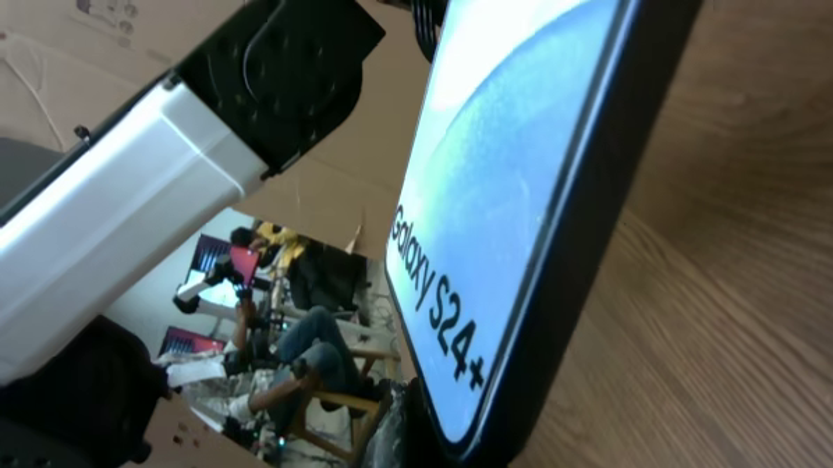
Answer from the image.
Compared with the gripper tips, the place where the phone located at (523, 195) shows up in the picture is higher.
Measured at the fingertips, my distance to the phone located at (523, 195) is 2.4 inches.
